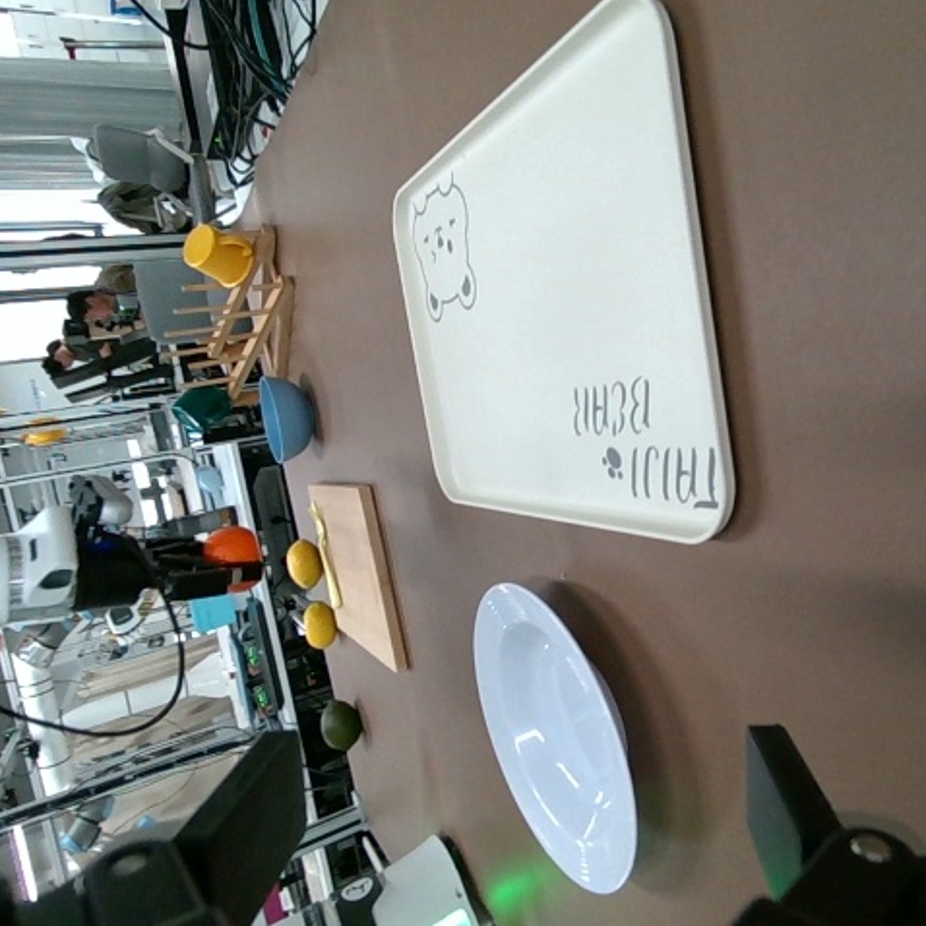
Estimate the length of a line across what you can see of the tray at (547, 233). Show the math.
Actual size ≈ 26.8 cm
Edge pixels: (525, 73), (587, 524)
Size in the image = √((587 − 525)² + (524 − 73)²) = 455 px
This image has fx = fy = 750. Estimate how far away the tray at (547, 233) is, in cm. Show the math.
Distance = focal length × actual size / size in the image = 750 × 26.8 / 455 = 44.2 cm
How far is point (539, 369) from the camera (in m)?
0.496
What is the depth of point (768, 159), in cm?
30.7
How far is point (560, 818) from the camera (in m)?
0.553
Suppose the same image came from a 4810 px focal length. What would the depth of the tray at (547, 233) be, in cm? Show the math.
Distance = focal length × actual size / size in the image = 4810 × 26.8 / 455 = 283.3 cm
